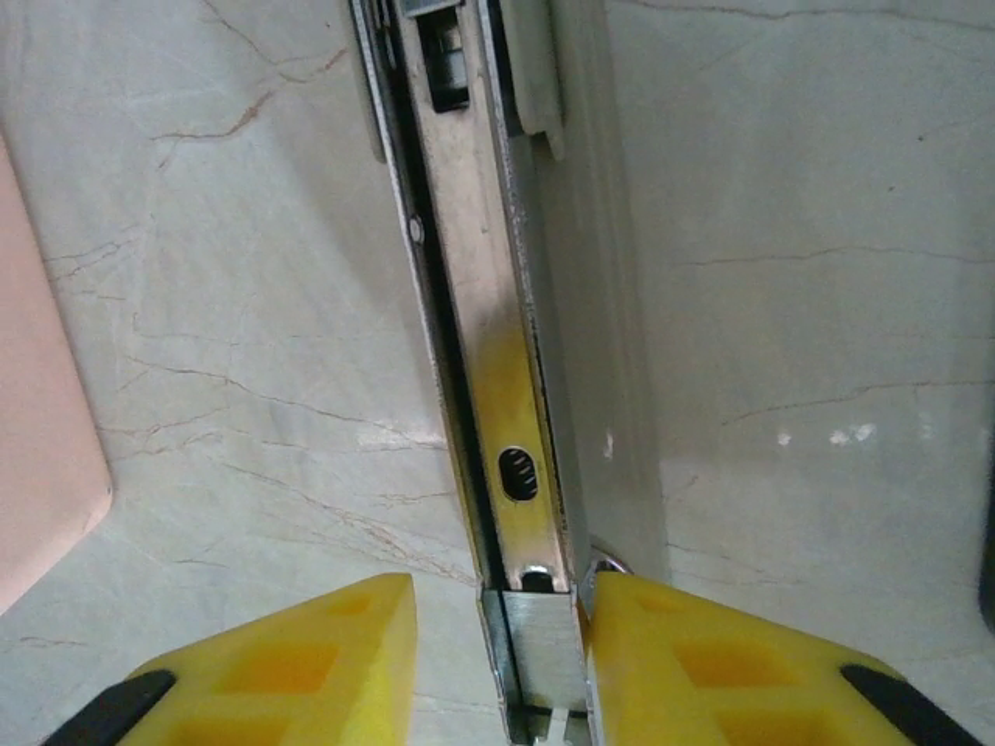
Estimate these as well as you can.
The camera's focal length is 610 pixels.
The opened stapler seen at (506, 311): nearer than 25 mm to the end effector's fingertips? Nope.
